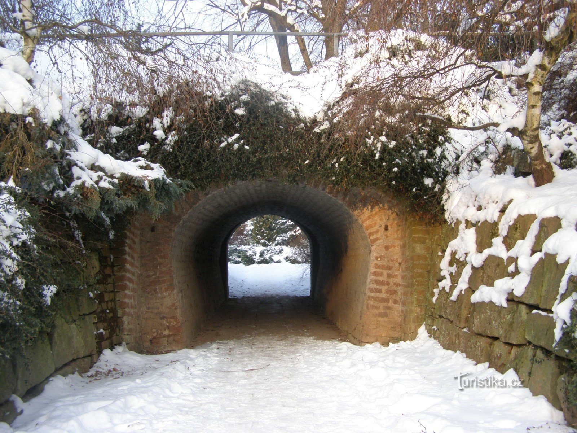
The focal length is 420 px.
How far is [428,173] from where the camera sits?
6238 mm

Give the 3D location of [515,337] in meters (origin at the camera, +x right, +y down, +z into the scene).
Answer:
(2.17, 1.16, 4.06)

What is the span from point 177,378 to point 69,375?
1163mm

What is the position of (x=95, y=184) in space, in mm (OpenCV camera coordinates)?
(-2006, -331, 4402)

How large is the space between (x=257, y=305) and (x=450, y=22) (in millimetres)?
9798

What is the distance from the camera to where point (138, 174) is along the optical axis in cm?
483

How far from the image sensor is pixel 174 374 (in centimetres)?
516

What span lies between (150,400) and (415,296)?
4.13 meters

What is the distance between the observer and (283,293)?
16.3m

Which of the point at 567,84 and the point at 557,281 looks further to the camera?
the point at 567,84

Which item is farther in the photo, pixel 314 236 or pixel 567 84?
pixel 314 236

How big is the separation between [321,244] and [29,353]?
340 inches

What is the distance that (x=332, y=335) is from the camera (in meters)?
7.76

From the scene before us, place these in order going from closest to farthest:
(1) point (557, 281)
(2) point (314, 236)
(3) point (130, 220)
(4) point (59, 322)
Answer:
(1) point (557, 281) → (4) point (59, 322) → (3) point (130, 220) → (2) point (314, 236)

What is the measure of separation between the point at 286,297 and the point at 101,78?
10.6 meters

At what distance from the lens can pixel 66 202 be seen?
4359mm

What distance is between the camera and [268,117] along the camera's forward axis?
6.20 metres

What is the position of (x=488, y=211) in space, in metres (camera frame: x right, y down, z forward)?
(2.41, -0.06, 5.12)

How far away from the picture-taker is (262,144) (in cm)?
621

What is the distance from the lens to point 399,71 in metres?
5.10

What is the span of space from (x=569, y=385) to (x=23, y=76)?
5.82m

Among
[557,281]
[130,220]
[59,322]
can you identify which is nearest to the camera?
[557,281]

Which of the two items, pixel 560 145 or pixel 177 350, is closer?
pixel 560 145
